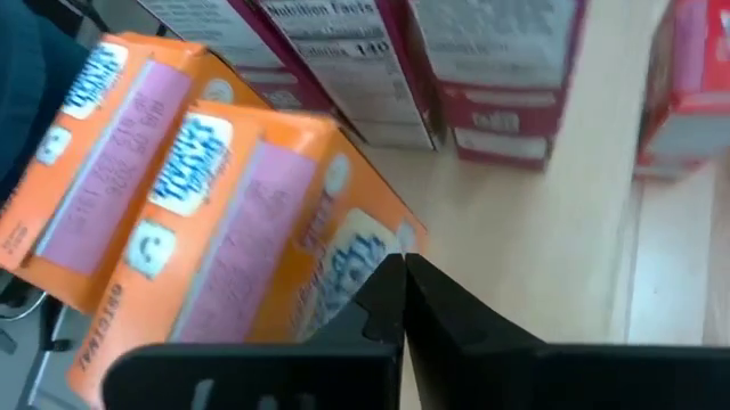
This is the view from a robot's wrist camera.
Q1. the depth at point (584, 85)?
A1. 17.8 centimetres

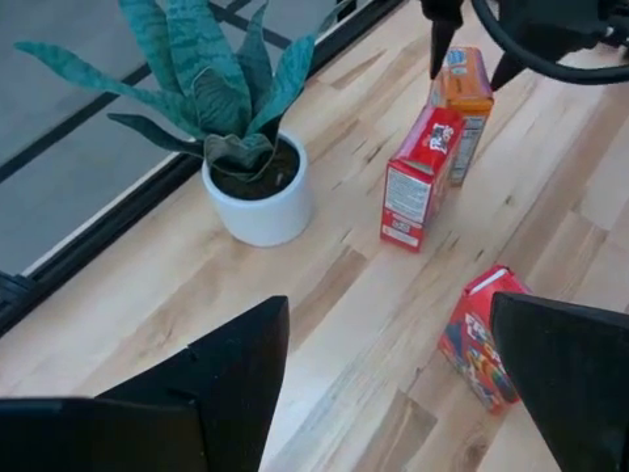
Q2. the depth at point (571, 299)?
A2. 38.5 centimetres

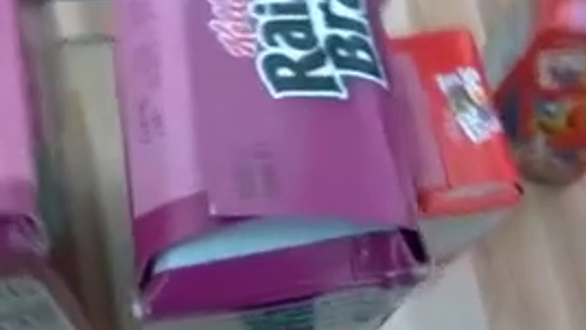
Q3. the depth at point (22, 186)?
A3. 8.4 centimetres

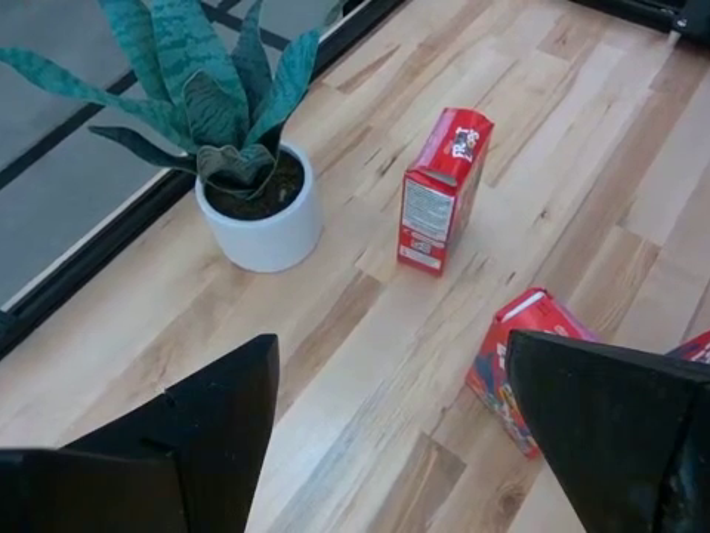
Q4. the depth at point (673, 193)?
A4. 46.4 centimetres

